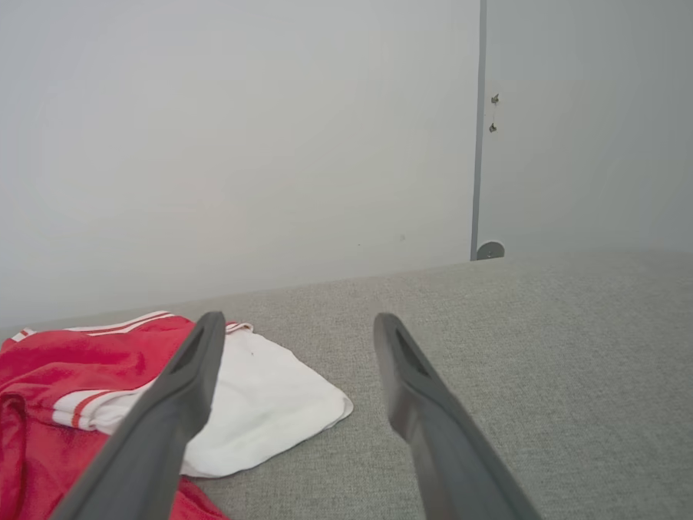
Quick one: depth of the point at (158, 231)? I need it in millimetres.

523 mm.

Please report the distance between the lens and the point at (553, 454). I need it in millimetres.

200 mm.

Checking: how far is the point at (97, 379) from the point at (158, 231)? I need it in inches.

14.2 in.

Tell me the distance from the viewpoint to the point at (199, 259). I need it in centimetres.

54.7 cm.

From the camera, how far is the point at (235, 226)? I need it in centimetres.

53.1 cm.

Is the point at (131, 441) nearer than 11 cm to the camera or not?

Yep.

